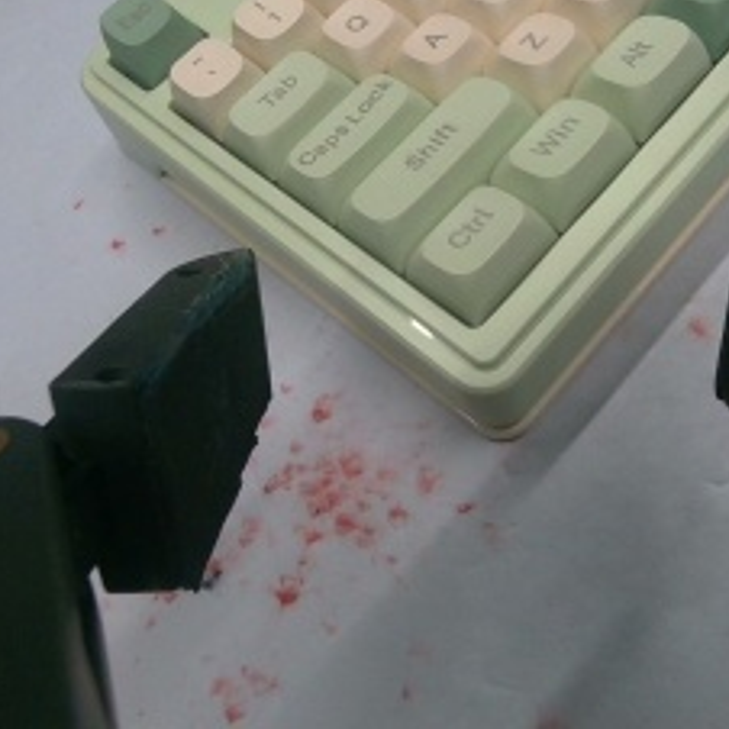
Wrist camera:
<question>Could you tell me whether the Ctrl key @ (475, 256) would fit into a gap 10 mm wide? True or false?</question>
<answer>false</answer>
<question>What's the camera depth reading for the Ctrl key @ (475, 256)?</question>
<answer>~117 mm</answer>
